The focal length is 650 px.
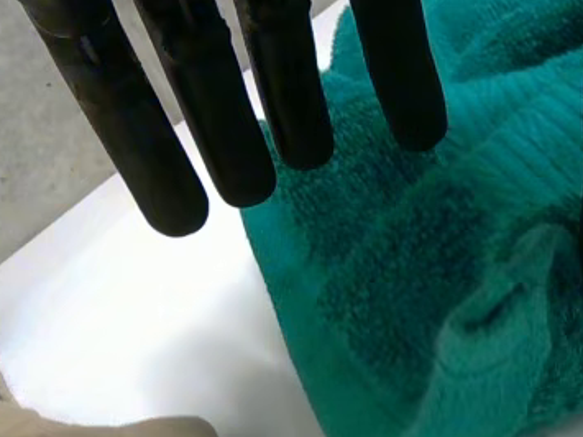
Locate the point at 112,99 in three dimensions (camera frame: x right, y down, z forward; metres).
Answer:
(-0.031, -0.021, 0.120)

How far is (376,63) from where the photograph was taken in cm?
14.6

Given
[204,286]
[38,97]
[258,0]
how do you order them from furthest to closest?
[38,97], [204,286], [258,0]

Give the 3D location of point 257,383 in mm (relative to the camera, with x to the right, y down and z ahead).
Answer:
(-9, 46, 181)

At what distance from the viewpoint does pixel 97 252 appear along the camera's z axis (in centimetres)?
39.7

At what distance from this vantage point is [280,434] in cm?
15.6

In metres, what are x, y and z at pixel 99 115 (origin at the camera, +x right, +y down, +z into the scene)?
(-0.034, -0.018, 0.121)

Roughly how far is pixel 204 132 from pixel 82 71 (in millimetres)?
24

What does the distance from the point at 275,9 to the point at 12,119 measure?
0.479 m

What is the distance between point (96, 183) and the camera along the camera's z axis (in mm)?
591

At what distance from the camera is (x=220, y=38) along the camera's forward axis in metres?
0.123

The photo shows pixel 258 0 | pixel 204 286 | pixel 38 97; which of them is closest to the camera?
pixel 258 0

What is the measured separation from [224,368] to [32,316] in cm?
20.0

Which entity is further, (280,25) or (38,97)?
(38,97)

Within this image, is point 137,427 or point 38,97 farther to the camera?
point 38,97

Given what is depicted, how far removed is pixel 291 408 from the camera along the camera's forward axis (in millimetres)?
163

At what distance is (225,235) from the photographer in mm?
288

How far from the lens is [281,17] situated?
0.442ft

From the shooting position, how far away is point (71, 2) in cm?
10.9

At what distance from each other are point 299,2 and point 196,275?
159 mm

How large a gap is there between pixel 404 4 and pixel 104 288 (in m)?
0.237

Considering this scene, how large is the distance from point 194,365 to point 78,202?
0.406 meters
